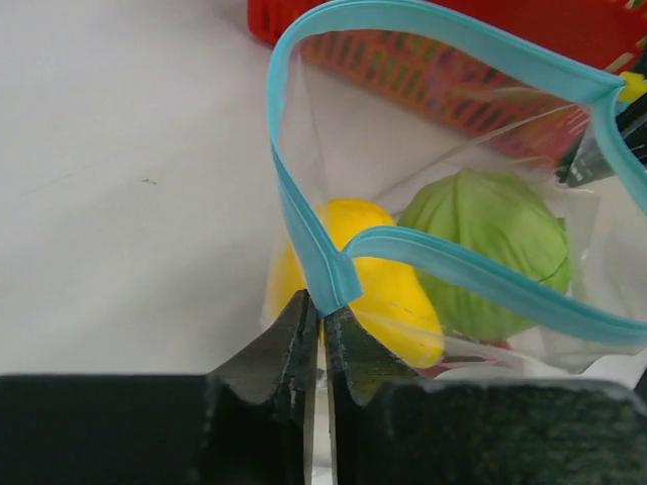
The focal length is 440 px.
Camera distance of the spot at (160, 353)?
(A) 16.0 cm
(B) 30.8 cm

B

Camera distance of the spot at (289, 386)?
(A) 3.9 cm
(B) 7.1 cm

B

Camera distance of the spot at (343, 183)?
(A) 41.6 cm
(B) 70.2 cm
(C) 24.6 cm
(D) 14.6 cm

A

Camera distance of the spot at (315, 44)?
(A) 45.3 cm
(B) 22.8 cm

A

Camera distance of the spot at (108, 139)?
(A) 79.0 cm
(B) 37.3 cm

B

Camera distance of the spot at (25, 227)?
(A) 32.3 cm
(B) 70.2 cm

A

